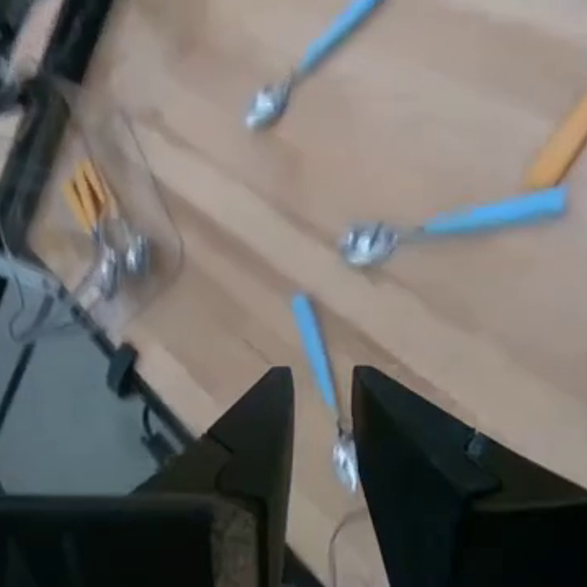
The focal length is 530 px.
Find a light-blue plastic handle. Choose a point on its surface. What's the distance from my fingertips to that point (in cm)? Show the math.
Where the fingertips would meet: pixel (319, 387), depth ≈ 10.9 cm
Light-blue plastic handle: pixel (522, 210), depth ≈ 33.2 cm
Forward = object depth − fingertip depth = 33.2 − 10.9 = 22.3 cm
Right of the fingertips ≈ 15.0 cm
Down from the fingertips ≈ -7.3 cm
Straight-line distance = √(forward² + right² + down²) = √(22.3² + 15.0² + (-7.3)²) = 27.8 cm
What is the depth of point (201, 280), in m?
0.509
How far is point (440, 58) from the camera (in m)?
0.374
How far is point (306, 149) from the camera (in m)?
0.441
